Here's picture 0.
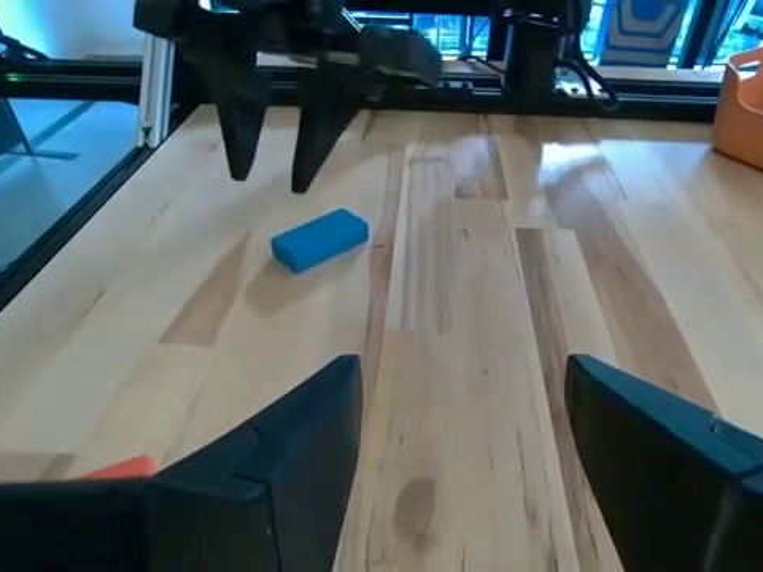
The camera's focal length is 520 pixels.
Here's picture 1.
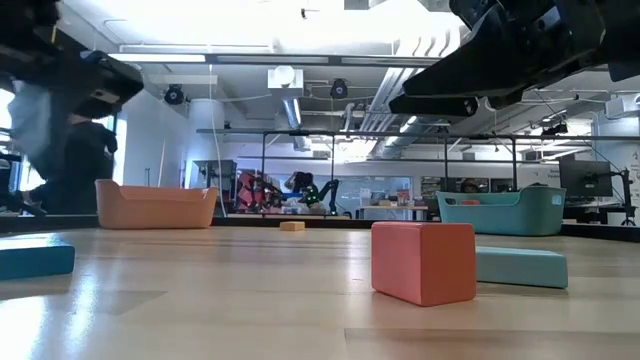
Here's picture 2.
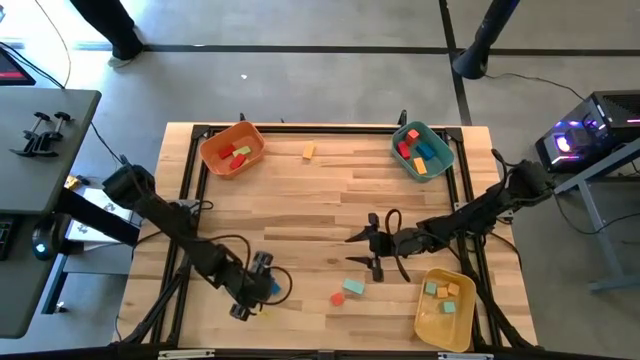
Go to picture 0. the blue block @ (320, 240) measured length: 0.066 m
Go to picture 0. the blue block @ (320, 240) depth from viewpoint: 0.344 m
